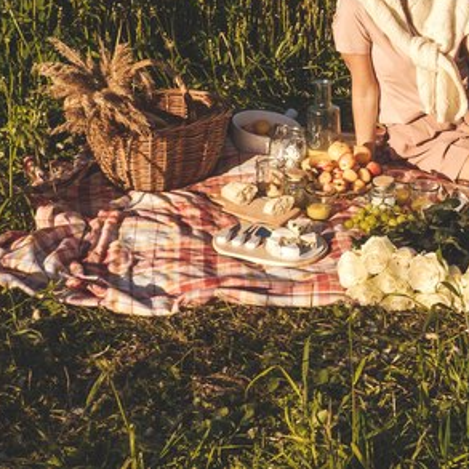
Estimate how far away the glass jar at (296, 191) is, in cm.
543.4
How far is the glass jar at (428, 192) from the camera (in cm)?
538.7
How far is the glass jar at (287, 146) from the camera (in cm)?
568.4
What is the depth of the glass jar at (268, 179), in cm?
549.2
